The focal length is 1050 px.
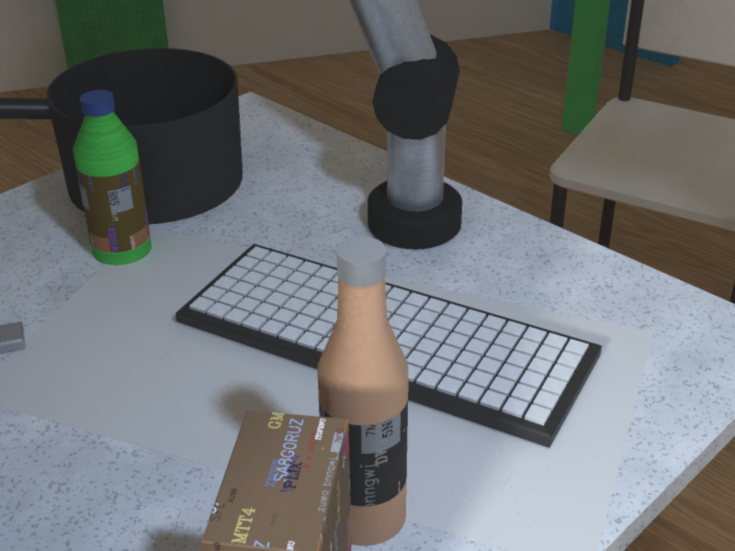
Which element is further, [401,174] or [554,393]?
[401,174]

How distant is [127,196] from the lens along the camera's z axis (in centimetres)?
100.6

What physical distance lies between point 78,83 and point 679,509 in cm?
137.0

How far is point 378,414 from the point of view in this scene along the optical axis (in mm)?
677

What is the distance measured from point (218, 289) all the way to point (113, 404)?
0.158 metres

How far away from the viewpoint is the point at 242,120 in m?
1.304

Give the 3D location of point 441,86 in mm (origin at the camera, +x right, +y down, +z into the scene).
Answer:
(67, -172, 961)

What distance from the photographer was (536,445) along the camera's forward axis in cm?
82.7

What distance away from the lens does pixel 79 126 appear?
3.446ft

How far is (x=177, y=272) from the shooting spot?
1.031m

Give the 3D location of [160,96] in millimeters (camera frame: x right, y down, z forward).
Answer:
(-242, -209, 1230)

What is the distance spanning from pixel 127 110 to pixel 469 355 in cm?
56.1

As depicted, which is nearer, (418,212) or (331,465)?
(331,465)

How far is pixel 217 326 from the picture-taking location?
938 mm

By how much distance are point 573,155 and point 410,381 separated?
4.513ft

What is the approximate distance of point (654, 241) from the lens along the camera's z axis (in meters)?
2.725

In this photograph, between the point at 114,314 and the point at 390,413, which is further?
the point at 114,314
